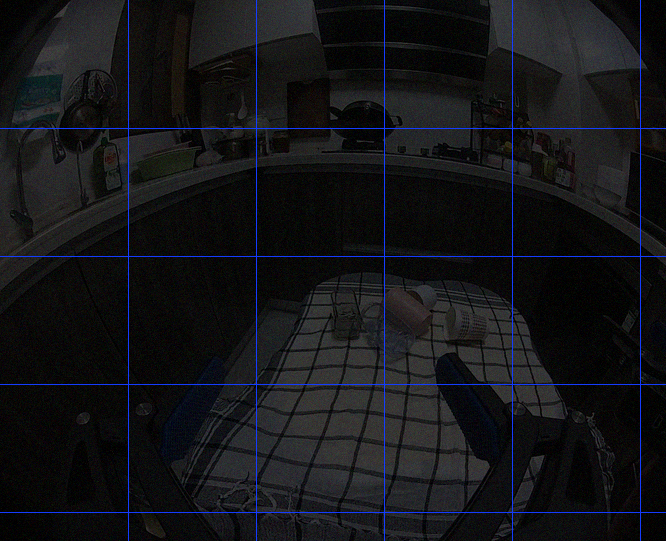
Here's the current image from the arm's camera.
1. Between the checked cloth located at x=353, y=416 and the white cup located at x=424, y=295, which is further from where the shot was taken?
the white cup
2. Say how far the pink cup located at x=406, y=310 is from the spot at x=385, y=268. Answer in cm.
62 centimetres
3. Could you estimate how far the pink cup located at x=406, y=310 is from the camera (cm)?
52 centimetres
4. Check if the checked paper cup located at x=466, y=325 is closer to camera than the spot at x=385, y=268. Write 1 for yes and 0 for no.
1
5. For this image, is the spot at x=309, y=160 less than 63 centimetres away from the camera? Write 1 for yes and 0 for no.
0
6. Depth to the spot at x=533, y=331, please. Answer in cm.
96 centimetres
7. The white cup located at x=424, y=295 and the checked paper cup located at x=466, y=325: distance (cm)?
13 centimetres
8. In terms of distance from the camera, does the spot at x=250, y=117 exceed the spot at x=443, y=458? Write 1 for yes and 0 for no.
1
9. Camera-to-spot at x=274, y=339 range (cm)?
122 centimetres
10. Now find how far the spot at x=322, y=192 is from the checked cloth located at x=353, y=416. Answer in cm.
88 centimetres
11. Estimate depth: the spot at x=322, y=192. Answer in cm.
101 centimetres
